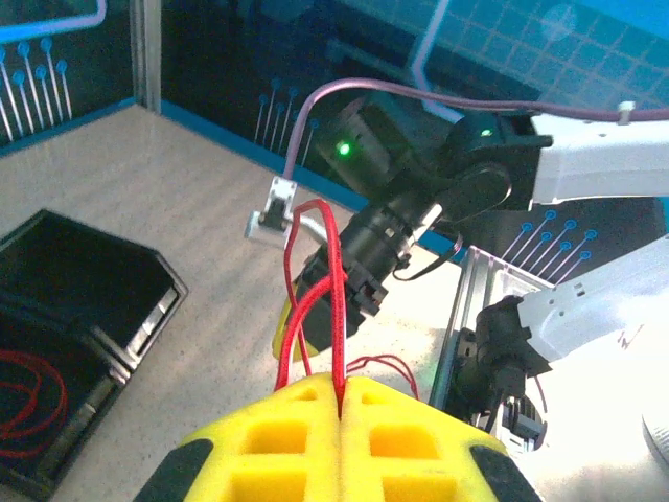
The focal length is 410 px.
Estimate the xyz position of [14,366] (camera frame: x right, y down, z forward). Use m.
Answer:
(-0.319, 0.116, 0.401)

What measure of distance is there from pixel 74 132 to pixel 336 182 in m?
0.468

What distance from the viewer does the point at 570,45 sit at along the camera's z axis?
0.550 meters

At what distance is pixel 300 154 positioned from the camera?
2.649ft

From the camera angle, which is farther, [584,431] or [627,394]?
[627,394]

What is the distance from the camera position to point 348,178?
1.129 feet

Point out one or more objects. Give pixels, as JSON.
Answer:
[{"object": "black tray", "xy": [99, 314]}, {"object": "red cables", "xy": [337, 303]}]

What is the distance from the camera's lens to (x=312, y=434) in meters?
0.067

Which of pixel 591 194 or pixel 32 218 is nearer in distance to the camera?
pixel 591 194

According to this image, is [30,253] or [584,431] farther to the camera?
[584,431]

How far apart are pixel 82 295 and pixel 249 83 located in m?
0.485

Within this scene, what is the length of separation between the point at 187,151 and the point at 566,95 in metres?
0.626

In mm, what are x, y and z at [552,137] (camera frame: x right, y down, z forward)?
(165, -85, 305)

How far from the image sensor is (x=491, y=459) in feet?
0.196

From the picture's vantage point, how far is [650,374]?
67.0 centimetres

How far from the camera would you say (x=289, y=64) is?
713mm

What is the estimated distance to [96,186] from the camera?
0.615 m

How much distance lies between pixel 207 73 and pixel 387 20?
36.7 cm
